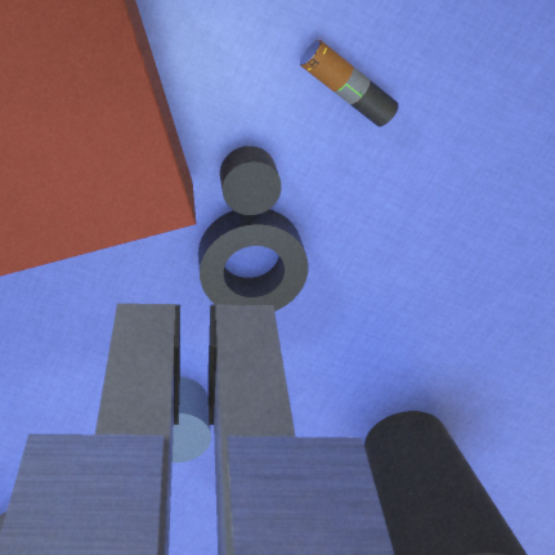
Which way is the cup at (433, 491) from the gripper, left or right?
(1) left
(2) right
2

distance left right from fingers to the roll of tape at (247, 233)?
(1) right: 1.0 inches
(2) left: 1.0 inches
1

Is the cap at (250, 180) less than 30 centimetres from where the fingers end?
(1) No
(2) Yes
2

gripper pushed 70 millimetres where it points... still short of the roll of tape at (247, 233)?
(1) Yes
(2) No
1

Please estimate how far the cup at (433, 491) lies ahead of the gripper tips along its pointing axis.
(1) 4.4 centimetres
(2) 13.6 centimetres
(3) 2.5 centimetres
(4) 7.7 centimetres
2

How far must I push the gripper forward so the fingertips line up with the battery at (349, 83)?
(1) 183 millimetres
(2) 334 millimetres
1

